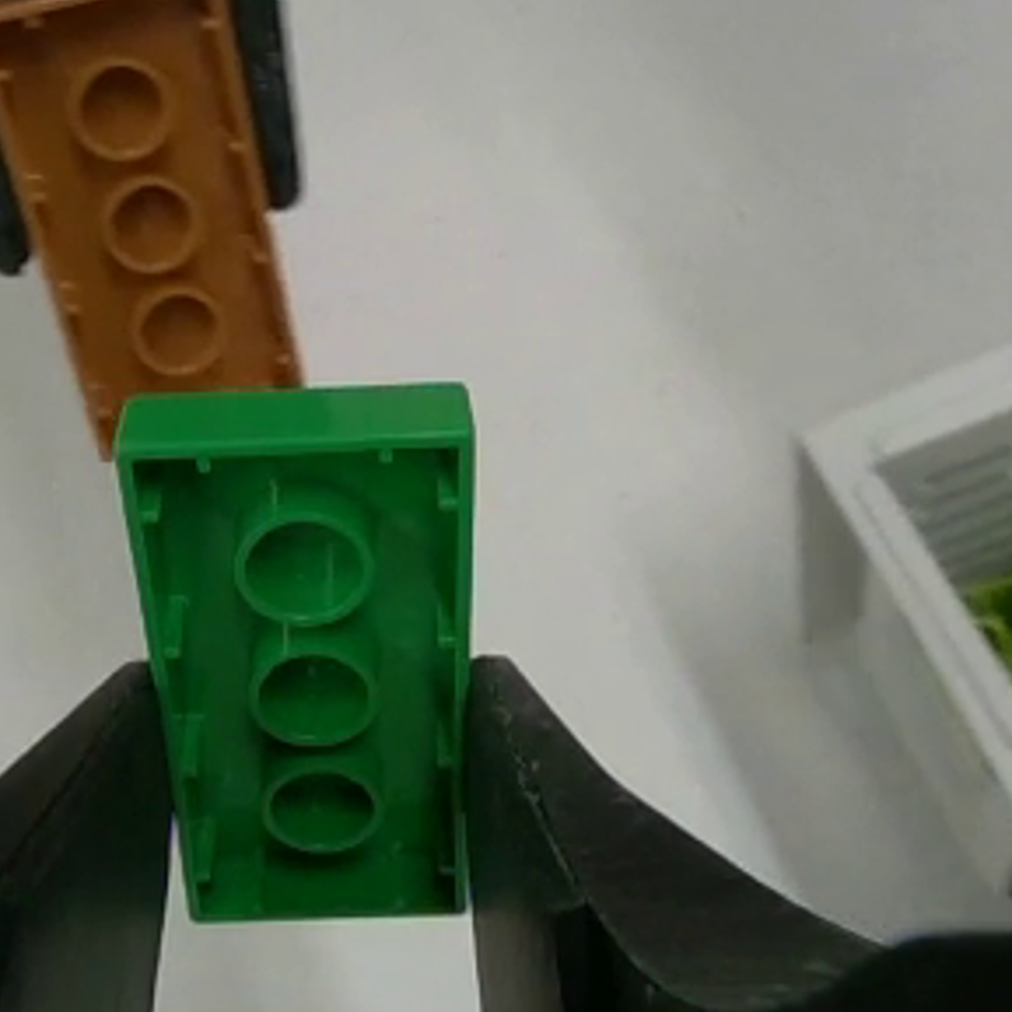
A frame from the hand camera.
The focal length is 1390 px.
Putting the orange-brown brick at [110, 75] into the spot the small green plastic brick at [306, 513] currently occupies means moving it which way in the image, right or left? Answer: Right
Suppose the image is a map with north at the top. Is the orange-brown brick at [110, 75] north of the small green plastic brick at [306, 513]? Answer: Yes
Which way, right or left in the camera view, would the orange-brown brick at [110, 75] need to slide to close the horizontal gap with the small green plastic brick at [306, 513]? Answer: Right
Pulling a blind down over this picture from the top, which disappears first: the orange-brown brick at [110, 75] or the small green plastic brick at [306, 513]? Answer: The orange-brown brick
